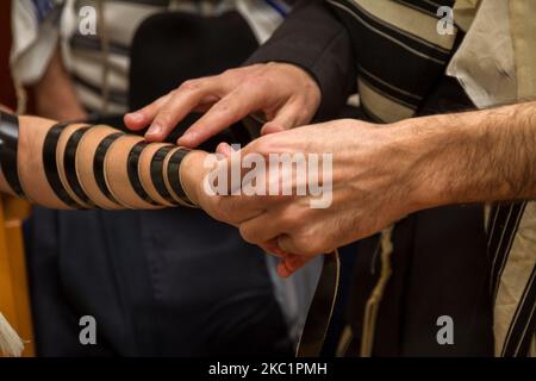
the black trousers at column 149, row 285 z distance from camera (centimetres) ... 163
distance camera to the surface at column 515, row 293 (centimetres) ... 137
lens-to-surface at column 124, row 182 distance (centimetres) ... 136
